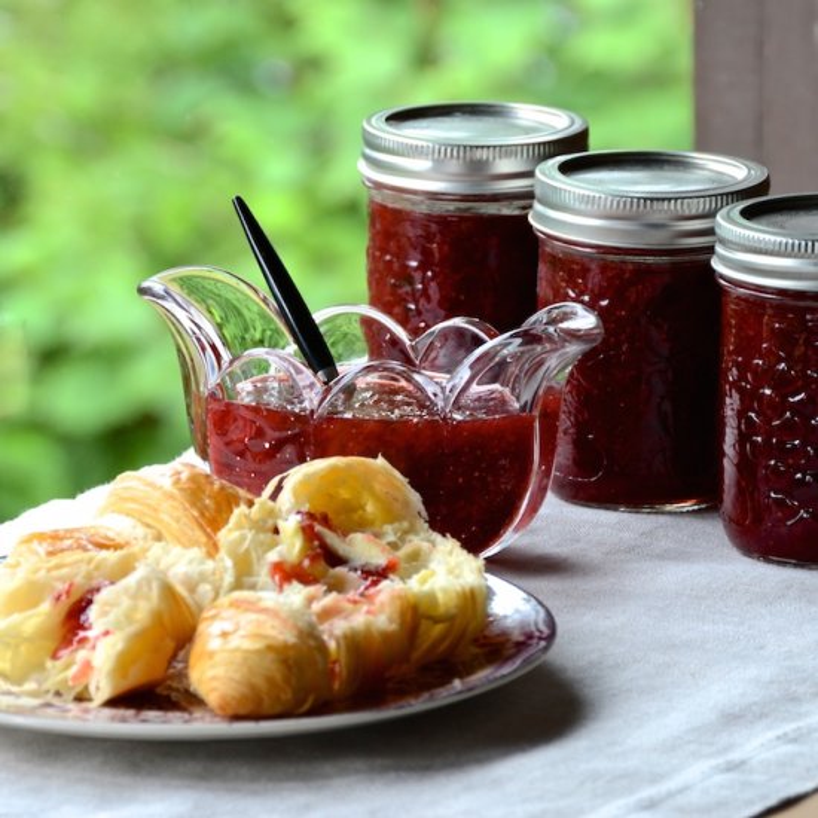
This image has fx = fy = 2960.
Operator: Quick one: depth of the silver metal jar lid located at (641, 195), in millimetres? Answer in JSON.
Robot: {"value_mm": 866}
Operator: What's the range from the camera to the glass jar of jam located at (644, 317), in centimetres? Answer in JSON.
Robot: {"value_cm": 87.1}
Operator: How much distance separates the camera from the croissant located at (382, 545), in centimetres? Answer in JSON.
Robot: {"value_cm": 74.6}
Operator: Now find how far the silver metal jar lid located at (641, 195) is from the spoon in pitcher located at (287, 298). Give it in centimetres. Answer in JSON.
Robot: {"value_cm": 10.8}
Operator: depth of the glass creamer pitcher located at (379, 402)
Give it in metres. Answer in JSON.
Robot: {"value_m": 0.840}
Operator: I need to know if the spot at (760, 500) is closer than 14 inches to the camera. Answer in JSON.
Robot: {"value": false}
